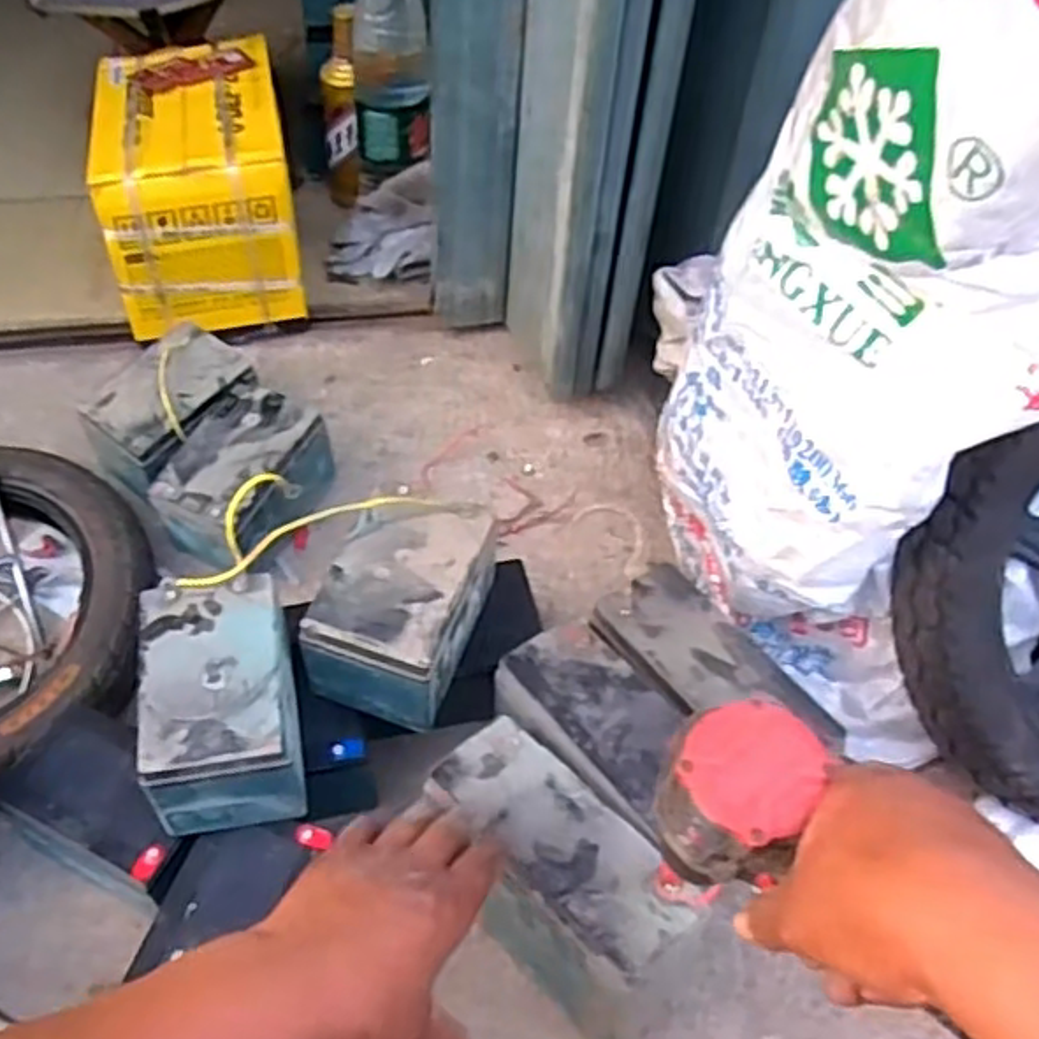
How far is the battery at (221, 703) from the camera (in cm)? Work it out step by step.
Endpoints: (169, 579), (196, 834)
True span: about 18.2 cm
Span in pixels = sqrt((196 - 169)^2 + (834 - 579)^2) = 256 px
Focal length: about 990 px
Distance from the camera = focal length * true span / span in pixels = 990 * 18.2 / 256 = 70.4 cm
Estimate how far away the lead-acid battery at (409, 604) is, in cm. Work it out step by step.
Endpoints: (448, 504), (362, 713)
True span: about 17.0 cm
Span in pixels = sqrt((448 - 362)^2 + (713 - 504)^2) = 226 px
Distance from the camera = focal length * true span / span in pixels = 990 * 17.0 / 226 = 74.5 cm
